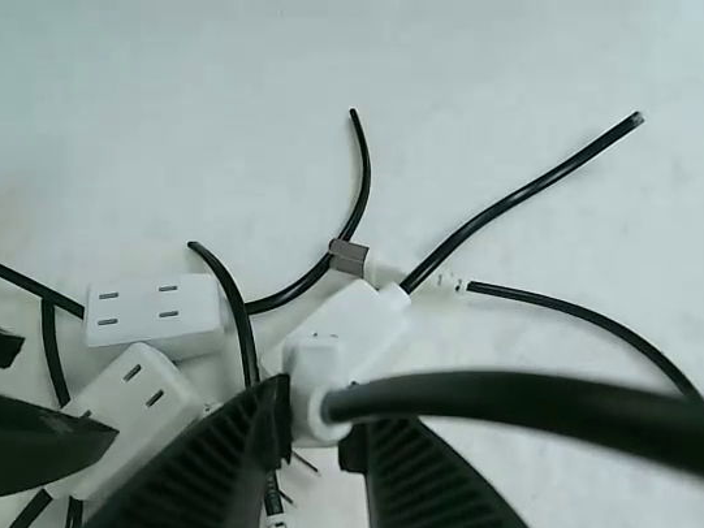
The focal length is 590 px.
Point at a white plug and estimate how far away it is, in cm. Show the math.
Pixel: (169, 312)
Opposite edges: (86, 322), (220, 315)
Size in the image = √((220 - 86)² + (322 - 315)²) = 134 px
Physical size ≈ 5.0 cm
Distance = focal length · physical size / size in the image = 590 · 5.0 / 134 = 22.0 cm
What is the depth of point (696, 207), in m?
0.233
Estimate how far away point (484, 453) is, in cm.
20.0
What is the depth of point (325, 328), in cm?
21.2
